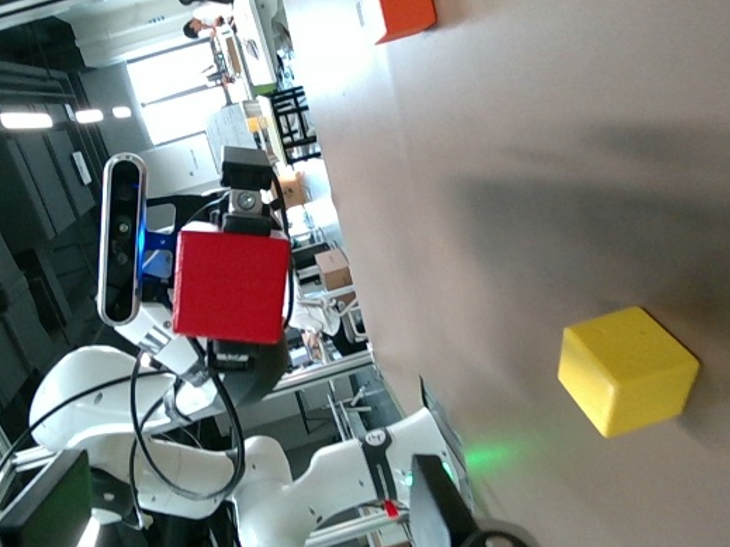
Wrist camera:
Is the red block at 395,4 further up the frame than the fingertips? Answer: Yes.
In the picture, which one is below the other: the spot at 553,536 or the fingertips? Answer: The spot at 553,536.
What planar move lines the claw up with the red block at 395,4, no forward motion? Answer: Right: 4.1 in and up: 9.9 in.
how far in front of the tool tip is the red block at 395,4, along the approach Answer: Around 13.3 in.
